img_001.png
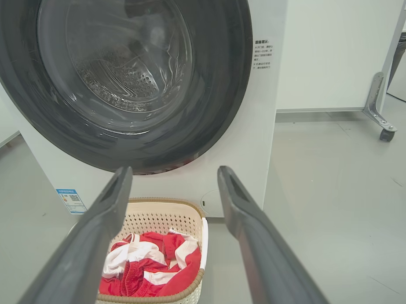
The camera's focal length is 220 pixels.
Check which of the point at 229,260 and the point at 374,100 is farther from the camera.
The point at 374,100
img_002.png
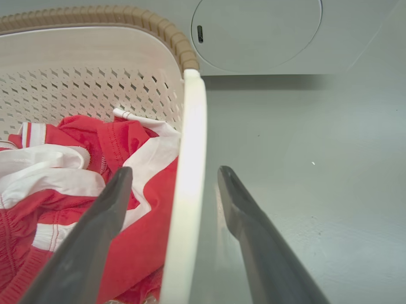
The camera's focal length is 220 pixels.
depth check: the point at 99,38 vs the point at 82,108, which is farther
The point at 82,108
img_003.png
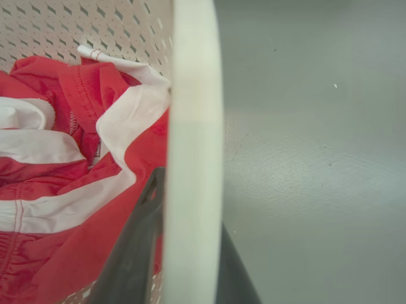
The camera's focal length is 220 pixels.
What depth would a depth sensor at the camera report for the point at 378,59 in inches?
About 8.1 inches
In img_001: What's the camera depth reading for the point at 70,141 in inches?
About 19.5 inches
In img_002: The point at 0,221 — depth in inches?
About 5.6 inches
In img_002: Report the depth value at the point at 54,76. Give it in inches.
About 8.2 inches
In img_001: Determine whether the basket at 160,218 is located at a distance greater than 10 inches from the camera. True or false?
True
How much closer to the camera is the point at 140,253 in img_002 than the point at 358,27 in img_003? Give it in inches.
2.9 inches
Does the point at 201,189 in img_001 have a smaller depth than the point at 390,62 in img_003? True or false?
False
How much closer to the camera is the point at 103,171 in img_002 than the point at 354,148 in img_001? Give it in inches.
29.1 inches
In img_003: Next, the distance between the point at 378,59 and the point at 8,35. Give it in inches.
About 12.4 inches
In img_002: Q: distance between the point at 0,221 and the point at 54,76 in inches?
About 5.7 inches
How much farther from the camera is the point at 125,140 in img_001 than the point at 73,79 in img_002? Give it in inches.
11.3 inches
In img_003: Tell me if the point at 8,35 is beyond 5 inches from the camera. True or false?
True
